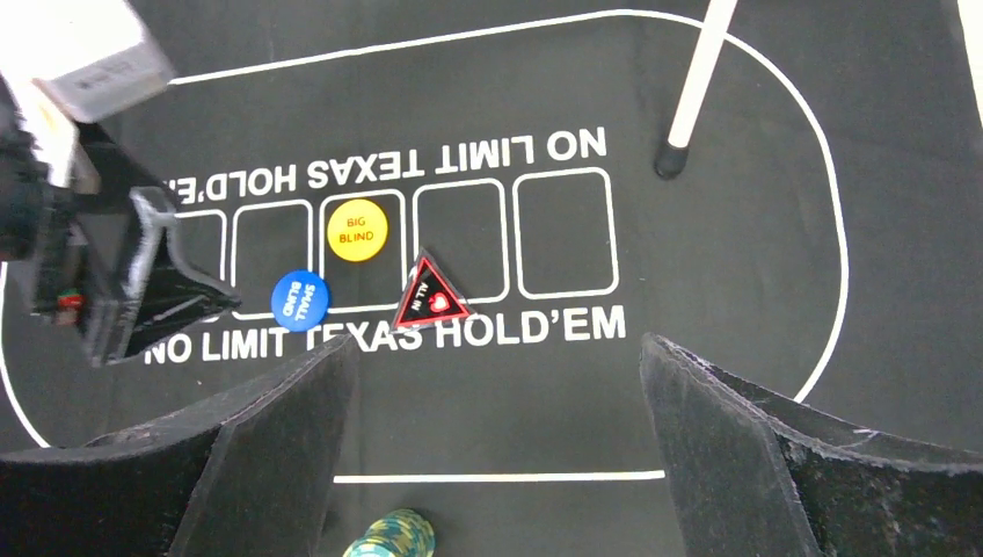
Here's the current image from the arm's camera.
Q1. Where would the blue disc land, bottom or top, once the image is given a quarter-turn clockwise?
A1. Top

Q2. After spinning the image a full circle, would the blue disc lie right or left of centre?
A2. Left

